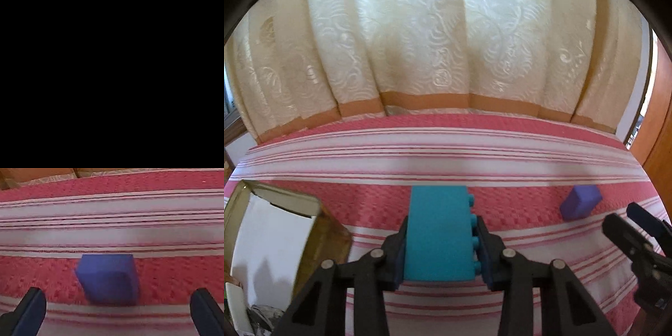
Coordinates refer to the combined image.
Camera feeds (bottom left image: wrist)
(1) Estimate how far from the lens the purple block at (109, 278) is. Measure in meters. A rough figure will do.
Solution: Approx. 0.15 m.
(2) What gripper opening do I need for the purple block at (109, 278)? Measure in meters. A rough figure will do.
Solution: Approx. 0.04 m.
